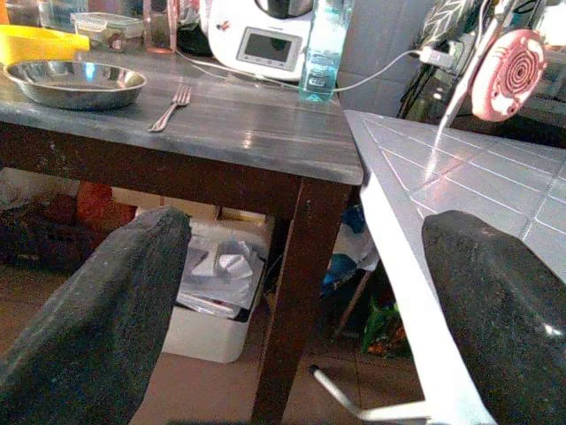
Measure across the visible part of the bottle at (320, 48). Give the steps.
Actual size ≈ 6.2 cm
Opposite edges: (308, 46), (342, 52)
Size in the image = √((342 - 308)² + (52 - 46)²) = 35 px
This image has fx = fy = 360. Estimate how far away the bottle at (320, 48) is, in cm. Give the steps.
Depth = focal length × actual size / size in the image = 360 × 6.2 / 35 = 63.8 cm
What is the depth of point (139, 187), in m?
0.464
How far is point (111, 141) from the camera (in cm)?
40.4
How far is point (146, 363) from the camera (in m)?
0.073
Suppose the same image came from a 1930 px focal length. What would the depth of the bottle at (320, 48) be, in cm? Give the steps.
Depth = focal length × actual size / size in the image = 1930 × 6.2 / 35 = 341.9 cm
